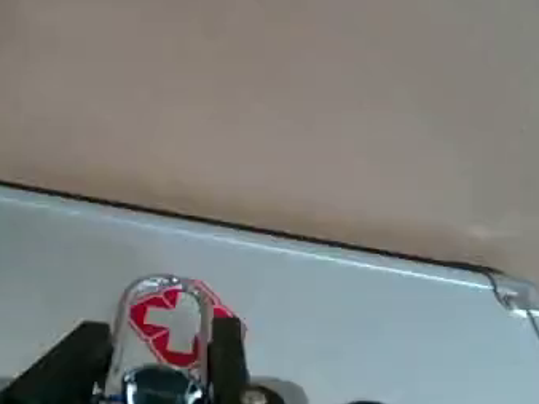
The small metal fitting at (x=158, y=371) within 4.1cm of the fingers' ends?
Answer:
Yes.
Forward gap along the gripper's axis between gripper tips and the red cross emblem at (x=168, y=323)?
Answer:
Approximately 0.016m.
